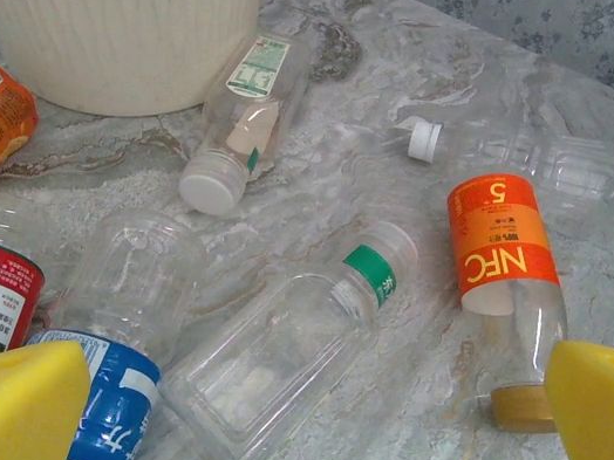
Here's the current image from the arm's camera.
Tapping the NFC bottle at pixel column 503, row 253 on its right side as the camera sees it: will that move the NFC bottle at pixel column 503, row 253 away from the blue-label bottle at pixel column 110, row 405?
No.

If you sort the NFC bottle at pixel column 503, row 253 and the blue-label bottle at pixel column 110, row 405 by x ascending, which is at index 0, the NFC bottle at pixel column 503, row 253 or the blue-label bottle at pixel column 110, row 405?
The blue-label bottle.

